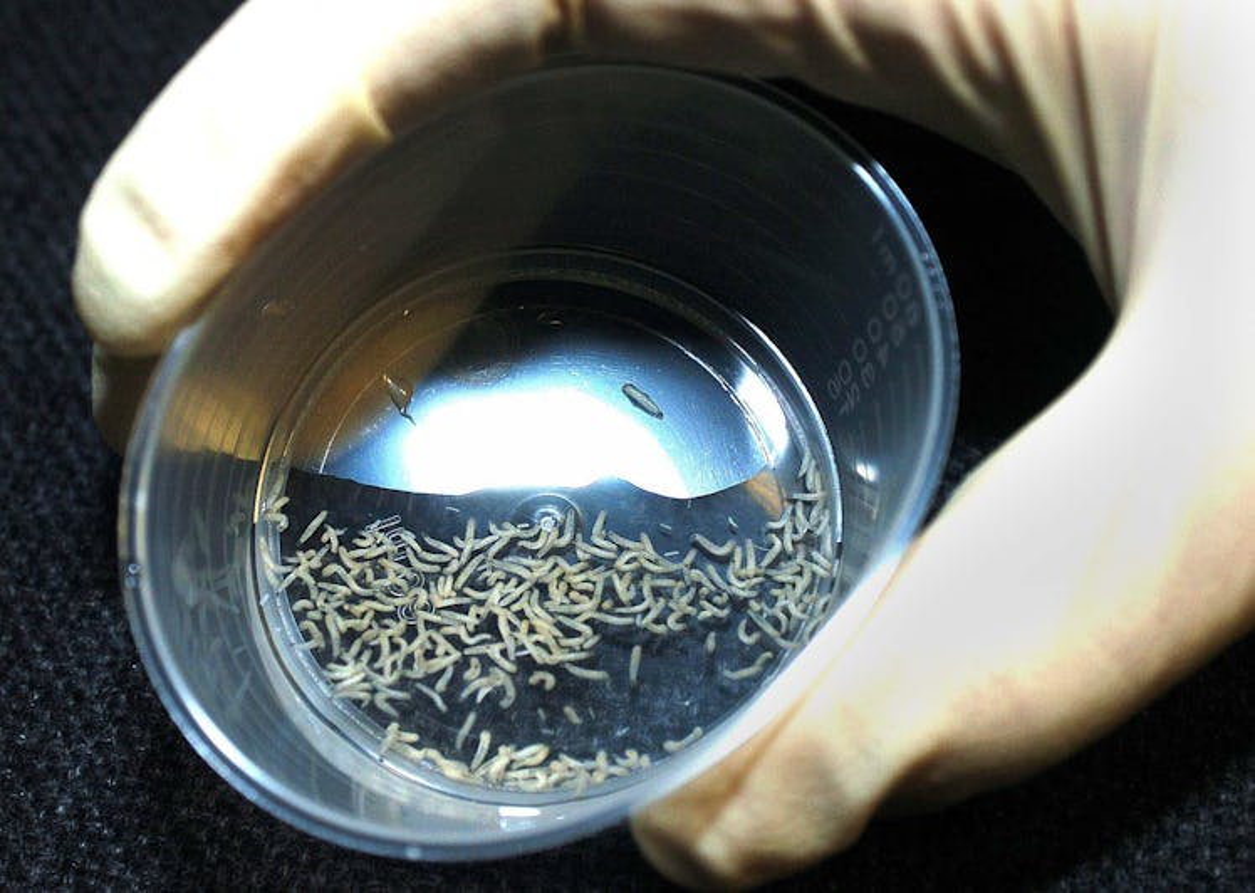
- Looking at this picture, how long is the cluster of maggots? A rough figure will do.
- It measures roughly 4 cm.
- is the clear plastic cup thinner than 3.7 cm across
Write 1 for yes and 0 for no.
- 0
